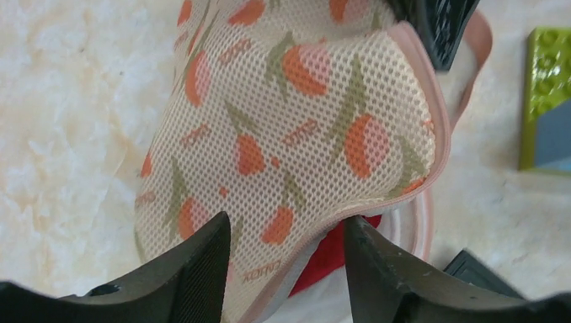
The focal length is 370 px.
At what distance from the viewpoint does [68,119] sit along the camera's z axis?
1.013 feet

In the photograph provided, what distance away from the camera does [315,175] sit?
0.159 m

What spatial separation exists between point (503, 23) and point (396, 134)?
0.581 feet

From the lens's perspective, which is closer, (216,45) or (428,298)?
(428,298)

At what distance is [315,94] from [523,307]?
0.418 feet

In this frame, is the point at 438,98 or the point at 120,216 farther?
the point at 120,216

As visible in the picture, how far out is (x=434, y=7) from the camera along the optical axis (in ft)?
0.618

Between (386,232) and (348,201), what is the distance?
0.101 m

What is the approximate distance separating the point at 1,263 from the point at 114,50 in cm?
20.2

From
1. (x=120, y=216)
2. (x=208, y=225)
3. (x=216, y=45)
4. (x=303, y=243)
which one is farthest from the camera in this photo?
(x=120, y=216)

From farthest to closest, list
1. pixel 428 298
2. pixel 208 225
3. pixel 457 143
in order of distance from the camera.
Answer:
pixel 457 143, pixel 208 225, pixel 428 298

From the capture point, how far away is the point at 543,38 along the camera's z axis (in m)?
0.233

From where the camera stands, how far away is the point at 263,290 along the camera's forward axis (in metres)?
0.168

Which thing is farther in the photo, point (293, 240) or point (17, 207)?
point (17, 207)

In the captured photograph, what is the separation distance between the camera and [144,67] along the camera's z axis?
11.92 inches

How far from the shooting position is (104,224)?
28.6 centimetres

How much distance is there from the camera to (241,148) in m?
0.176

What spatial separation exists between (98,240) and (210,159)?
163 mm

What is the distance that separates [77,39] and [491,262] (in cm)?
37.0

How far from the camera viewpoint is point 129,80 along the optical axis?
30.4 centimetres

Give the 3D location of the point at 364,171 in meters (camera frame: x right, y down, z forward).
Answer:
(0.032, 0.004, 0.150)

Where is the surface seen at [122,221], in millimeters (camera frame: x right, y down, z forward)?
(-128, 47, 284)

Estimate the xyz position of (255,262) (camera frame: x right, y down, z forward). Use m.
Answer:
(-0.014, 0.048, 0.171)
